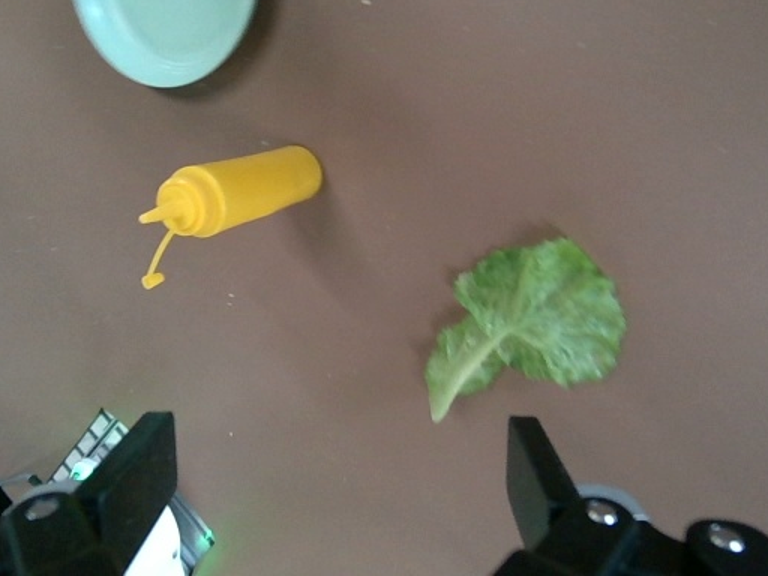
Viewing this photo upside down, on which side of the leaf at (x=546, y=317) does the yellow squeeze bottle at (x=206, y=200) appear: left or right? right
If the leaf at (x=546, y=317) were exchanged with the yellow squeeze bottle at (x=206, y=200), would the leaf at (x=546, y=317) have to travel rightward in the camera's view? no
